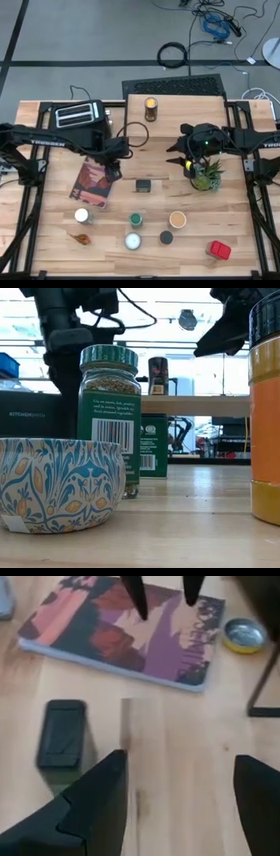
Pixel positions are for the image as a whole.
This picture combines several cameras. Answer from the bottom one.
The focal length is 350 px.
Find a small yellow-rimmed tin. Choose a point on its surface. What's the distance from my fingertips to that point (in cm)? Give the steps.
Where the fingertips would meet: at (185, 767), depth ~ 10.9 cm
Small yellow-rimmed tin: at (245, 634), depth ~ 42.1 cm
Ahead = object depth - fingertip depth = 42.1 - 10.9 = 31.2 cm
Right of the fingertips ~ 10.3 cm
Down from the fingertips ~ -10.7 cm
Total distance = sqrt(ahead**2 + right**2 + down**2) = sqrt(31.2**2 + 10.3**2 + (-10.7)**2) = 34.6 cm
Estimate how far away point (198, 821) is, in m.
0.299
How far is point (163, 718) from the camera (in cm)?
35.8
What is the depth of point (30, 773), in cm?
32.0
